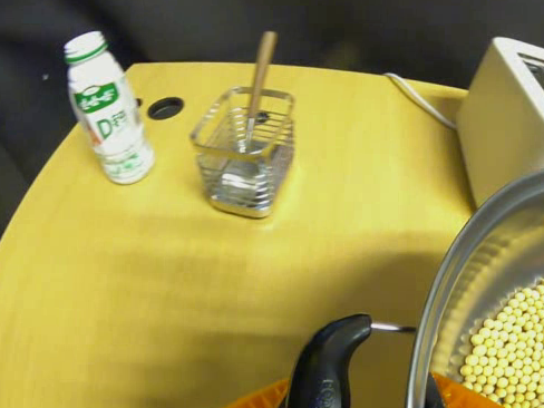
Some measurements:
distance from camera to the point at x=170, y=246 - 35.1cm
greater camera distance (the point at x=343, y=49, the point at x=493, y=274) - the point at x=343, y=49
Euclidean distance the point at x=506, y=6 to the point at x=343, y=49 - 29.3cm
the point at x=538, y=270 vs the point at x=463, y=68 nearer - the point at x=538, y=270
